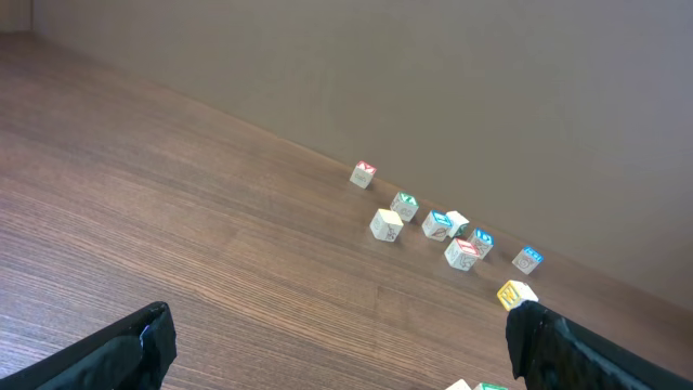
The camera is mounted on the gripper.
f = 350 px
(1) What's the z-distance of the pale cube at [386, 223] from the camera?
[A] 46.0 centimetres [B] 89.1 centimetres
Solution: A
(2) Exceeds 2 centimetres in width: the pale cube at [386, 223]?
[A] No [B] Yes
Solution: B
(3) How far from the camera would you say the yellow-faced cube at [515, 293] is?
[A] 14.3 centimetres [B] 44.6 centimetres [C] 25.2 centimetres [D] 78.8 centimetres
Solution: B
